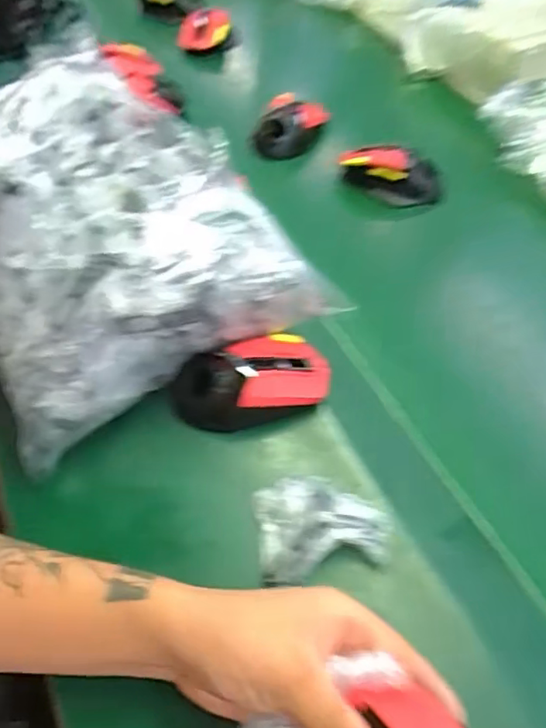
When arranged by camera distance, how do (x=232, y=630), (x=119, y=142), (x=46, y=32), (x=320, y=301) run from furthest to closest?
1. (x=46, y=32)
2. (x=119, y=142)
3. (x=320, y=301)
4. (x=232, y=630)

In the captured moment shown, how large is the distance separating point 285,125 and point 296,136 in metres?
0.024

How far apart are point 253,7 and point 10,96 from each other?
810 mm

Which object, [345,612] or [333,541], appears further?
[333,541]

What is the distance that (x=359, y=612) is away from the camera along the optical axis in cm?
30.9

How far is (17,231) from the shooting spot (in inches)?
16.01

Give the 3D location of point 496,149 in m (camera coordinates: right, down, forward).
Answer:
(0.248, -0.237, 0.673)

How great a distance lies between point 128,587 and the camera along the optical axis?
304 mm

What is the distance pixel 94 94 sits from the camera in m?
0.506

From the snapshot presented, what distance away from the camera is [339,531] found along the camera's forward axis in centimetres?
37.4

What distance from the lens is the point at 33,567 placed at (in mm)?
314

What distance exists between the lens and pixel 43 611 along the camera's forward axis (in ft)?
0.981

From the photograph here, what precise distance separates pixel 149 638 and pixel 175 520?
119mm

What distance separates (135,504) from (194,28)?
734 millimetres

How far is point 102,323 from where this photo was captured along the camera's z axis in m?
0.395

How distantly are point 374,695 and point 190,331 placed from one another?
0.262 metres

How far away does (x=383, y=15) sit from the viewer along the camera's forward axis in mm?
934

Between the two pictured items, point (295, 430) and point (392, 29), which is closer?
point (295, 430)

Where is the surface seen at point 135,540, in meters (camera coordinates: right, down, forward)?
(-0.097, 0.126, 0.400)

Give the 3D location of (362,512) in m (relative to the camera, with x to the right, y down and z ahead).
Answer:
(0.061, 0.101, 0.386)

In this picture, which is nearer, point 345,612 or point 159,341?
point 345,612

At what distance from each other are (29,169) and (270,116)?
365 mm

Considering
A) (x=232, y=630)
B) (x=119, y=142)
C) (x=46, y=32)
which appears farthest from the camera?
(x=46, y=32)
